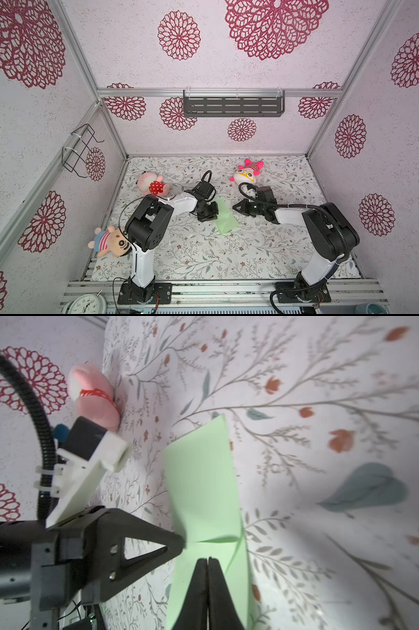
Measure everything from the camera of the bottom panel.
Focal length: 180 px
What depth does the camera see the spot at (299,326) at? I need it in cm.
11
From where this photo was taken, how far away is the paper near (201,485)? I need it in cm.
17
If you stretched a string from the spot at (350,453) straight to the paper near (201,485), how long would it be? I need it in cm.
12
Can you measure the spot at (350,512) to the spot at (299,326)? I need it in cm.
11
Distance between the spot at (305,575) and the spot at (233,570) please
I need it in cm.
6
Which is closer to the camera if you compare the spot at (215,536) and the spot at (350,453)?
spot at (350,453)
What depth does the camera see the spot at (330,340) at? I need it in cm.
10
I'd like to know the distance between the spot at (215,536) and the spot at (330,340). I need it in cm.
15
